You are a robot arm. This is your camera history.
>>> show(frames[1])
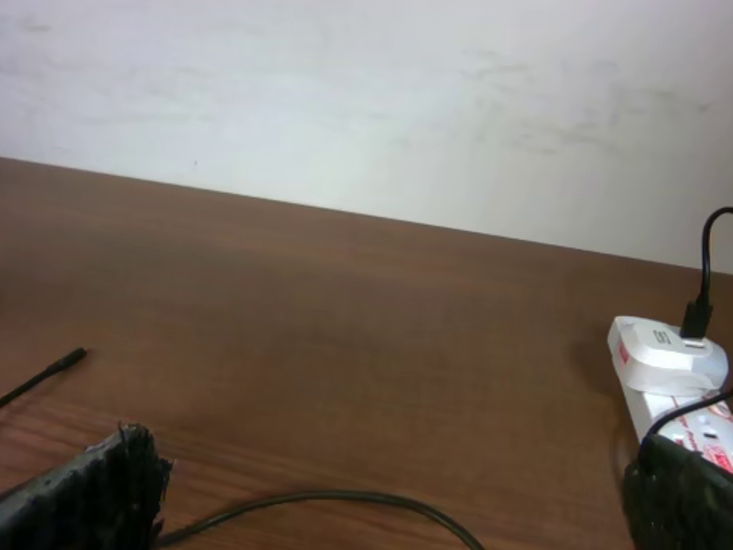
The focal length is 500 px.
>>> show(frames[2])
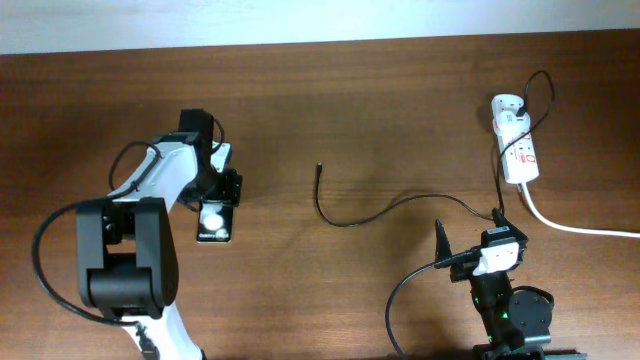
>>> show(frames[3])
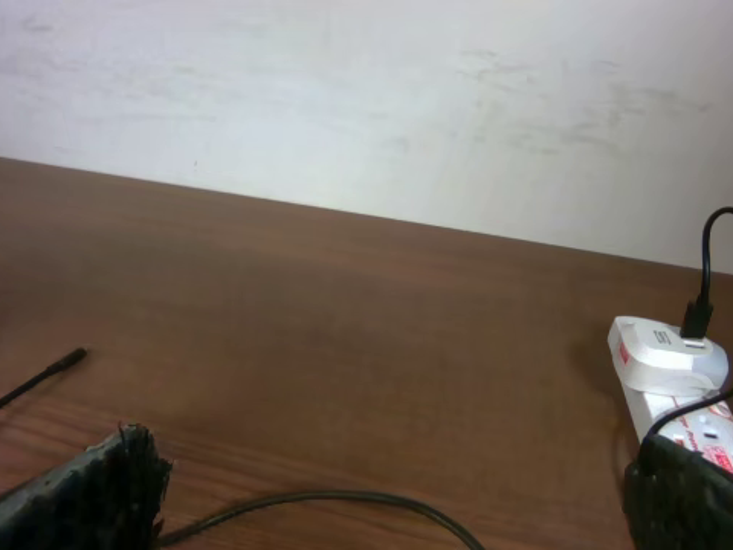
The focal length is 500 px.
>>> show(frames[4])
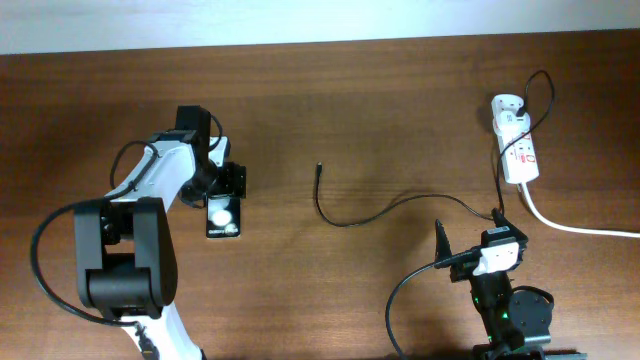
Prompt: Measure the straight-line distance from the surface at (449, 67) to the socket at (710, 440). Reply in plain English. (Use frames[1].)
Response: The 3D distance between the surface at (449, 67) and the socket at (710, 440) comes to 17.0 inches.

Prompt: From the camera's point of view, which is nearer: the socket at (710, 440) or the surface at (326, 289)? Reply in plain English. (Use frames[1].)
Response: Comparing how far the socket at (710, 440) and the surface at (326, 289) are from the camera, the nearer is the socket at (710, 440).

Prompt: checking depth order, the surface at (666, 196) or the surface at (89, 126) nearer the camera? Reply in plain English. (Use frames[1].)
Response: When the surface at (666, 196) and the surface at (89, 126) are compared by distance to the camera, the closer is the surface at (666, 196).

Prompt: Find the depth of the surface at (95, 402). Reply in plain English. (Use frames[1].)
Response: The surface at (95, 402) sits 13.2 inches from the camera.

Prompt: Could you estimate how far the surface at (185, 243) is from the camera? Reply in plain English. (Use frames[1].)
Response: The camera's distance to the surface at (185, 243) comes out to 21.1 inches.

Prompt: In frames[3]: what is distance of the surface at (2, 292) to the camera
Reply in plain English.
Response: The surface at (2, 292) lies at roughly 17.2 inches from the camera.

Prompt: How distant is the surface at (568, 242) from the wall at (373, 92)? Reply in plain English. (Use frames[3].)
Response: The actual distance between the wall at (373, 92) and the surface at (568, 242) is close to 11.8 inches.

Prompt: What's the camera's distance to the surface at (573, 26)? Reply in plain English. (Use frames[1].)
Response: The z-distance from the camera to the surface at (573, 26) is 19.5 inches.

